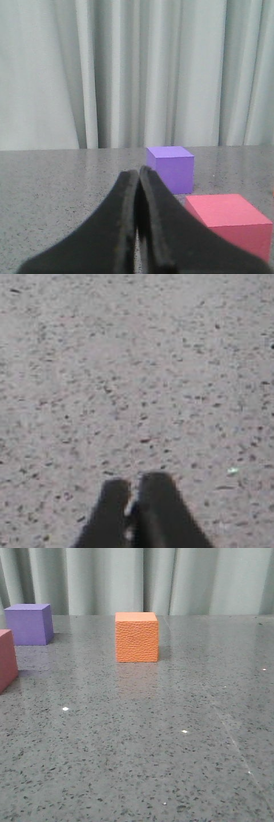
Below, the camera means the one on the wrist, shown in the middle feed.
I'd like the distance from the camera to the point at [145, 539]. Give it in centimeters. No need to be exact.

approximately 9 cm

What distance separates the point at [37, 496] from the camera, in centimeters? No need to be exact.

approximately 21 cm

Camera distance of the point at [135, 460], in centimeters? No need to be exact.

approximately 22 cm

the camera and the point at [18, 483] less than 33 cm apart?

yes

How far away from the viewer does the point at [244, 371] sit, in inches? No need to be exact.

approximately 10 in

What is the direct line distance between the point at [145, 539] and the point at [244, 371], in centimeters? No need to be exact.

approximately 17 cm

